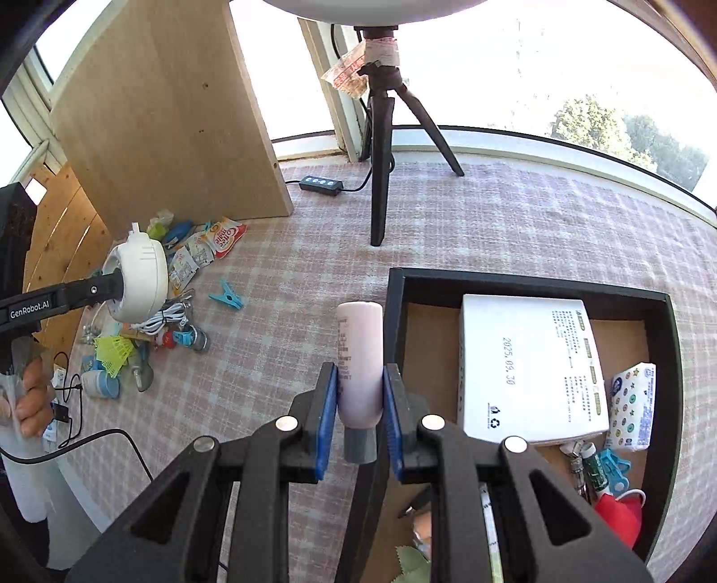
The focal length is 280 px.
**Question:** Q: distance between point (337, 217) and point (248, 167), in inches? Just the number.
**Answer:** 5.2

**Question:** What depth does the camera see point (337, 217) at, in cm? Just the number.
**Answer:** 33.2

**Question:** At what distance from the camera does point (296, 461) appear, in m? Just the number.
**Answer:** 0.067

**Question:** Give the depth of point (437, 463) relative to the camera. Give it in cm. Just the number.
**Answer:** 6.5

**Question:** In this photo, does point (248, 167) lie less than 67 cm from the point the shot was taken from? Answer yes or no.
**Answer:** Yes.

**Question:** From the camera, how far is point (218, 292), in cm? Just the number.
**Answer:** 32.1

